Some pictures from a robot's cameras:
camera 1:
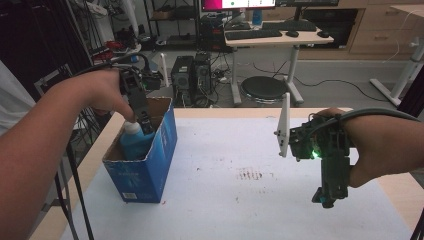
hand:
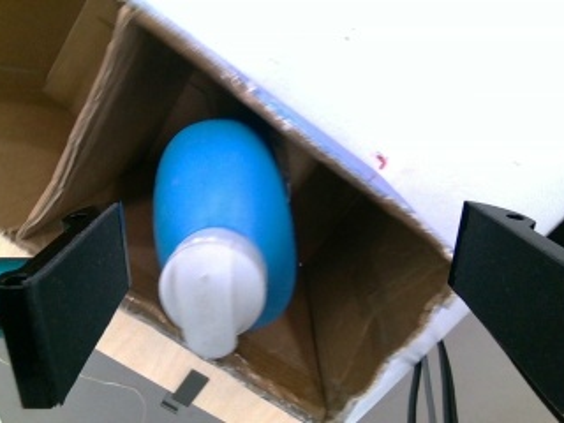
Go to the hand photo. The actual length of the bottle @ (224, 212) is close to 84 mm.
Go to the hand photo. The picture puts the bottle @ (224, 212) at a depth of 132 mm.
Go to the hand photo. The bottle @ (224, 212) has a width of 52 mm.
